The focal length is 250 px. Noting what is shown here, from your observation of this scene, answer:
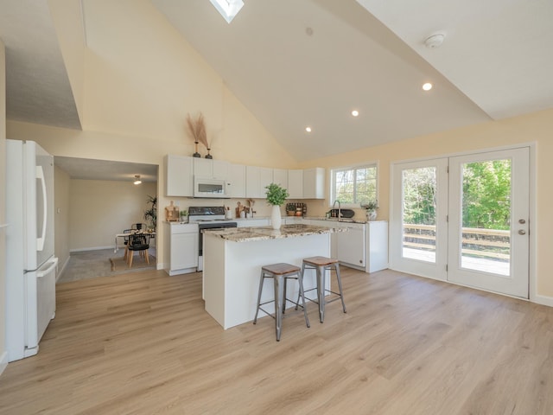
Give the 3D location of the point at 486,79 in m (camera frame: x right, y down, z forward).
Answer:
(2.23, -1.37, 2.65)

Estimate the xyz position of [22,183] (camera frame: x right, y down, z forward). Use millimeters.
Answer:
(-2057, -192, 2012)

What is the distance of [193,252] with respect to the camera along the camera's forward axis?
4.59 m

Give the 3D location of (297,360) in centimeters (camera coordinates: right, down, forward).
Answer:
(17, 125, 204)

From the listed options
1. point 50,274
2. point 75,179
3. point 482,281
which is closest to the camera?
point 50,274

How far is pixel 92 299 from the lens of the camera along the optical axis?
3273 mm

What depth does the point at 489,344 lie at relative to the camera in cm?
226

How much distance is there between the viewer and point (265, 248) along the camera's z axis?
2811 millimetres

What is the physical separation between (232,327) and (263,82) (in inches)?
169

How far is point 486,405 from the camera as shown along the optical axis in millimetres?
1587

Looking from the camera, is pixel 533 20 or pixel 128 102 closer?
pixel 533 20

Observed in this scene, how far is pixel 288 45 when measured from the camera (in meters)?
3.79

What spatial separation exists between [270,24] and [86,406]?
4587 millimetres

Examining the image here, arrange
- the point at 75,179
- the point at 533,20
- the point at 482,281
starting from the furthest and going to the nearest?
the point at 75,179 > the point at 482,281 > the point at 533,20

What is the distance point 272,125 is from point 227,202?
213 centimetres

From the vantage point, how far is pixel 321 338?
7.76ft

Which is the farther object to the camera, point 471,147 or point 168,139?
point 168,139

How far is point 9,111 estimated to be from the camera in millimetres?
3307

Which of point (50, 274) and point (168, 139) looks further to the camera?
point (168, 139)

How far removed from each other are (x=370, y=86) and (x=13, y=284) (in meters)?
4.67

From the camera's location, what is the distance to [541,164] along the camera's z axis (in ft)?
10.3

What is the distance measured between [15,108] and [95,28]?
1.90 meters

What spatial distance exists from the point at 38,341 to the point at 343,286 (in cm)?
352
